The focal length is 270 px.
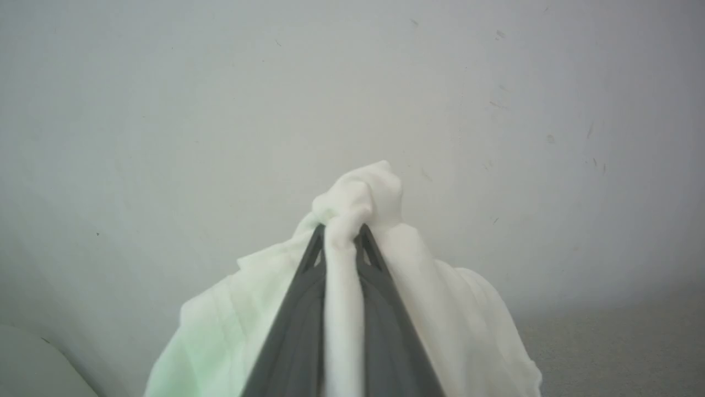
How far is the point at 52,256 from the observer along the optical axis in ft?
1.887

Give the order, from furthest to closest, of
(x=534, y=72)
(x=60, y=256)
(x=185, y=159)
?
(x=60, y=256)
(x=185, y=159)
(x=534, y=72)

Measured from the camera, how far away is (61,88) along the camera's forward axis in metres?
0.452

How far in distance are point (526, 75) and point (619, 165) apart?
0.221 metres

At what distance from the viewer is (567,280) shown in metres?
0.501

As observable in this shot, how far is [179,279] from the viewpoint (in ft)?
1.864

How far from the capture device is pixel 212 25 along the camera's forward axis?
0.409 meters

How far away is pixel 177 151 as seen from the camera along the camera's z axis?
18.69 inches

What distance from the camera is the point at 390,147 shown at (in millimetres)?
446

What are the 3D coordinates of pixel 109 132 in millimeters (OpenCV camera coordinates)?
(-428, -109, 471)

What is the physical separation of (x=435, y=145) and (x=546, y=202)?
217 mm

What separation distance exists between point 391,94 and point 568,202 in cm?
35.1

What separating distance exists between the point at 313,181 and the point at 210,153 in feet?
0.604

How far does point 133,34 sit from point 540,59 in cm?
62.8

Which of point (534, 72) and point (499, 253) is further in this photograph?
point (499, 253)

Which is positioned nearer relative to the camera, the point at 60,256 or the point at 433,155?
the point at 433,155

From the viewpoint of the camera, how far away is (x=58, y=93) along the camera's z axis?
454mm

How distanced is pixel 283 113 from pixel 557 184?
1.529ft

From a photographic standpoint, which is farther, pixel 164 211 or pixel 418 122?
pixel 164 211

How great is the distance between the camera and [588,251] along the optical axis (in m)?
0.478

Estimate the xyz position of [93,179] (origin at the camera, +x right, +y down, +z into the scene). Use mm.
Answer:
(-488, -26, 503)

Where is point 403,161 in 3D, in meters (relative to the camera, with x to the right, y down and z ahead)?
(0.088, -0.051, 0.452)

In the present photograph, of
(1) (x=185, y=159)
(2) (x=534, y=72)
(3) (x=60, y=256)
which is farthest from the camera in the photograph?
(3) (x=60, y=256)
